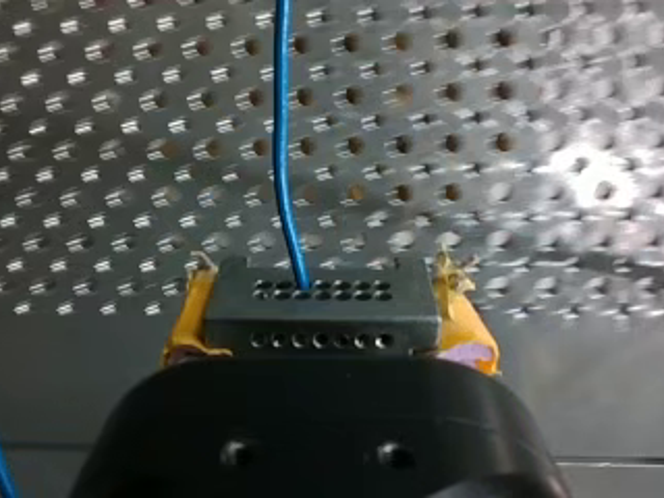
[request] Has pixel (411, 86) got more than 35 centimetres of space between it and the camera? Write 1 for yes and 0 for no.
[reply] 0
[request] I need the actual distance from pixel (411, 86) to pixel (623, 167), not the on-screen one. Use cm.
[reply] 9.0 centimetres
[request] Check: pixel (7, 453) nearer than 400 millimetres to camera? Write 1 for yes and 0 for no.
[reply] 1
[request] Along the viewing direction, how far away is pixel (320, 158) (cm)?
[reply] 25.6 centimetres
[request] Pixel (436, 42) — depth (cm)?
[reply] 24.4 centimetres
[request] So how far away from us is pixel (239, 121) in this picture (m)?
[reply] 0.257 metres
